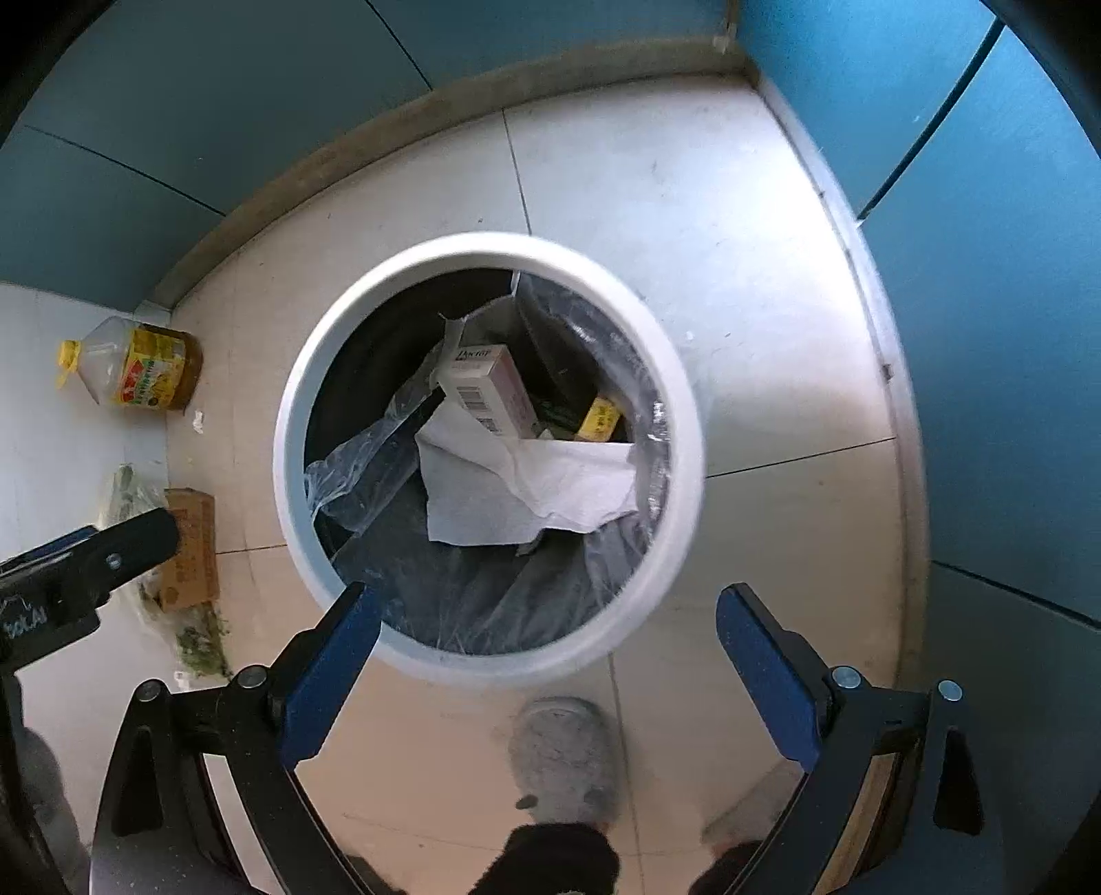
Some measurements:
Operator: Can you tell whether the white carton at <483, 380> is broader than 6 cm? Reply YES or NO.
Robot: NO
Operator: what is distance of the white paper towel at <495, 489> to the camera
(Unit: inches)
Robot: It's 12.8 in away.
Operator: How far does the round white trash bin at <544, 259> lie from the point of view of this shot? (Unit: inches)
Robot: It's about 7.5 in away.
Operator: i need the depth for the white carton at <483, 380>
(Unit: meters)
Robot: About 0.275 m.
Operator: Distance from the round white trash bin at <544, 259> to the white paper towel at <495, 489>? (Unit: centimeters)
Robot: Approximately 18.1 cm.
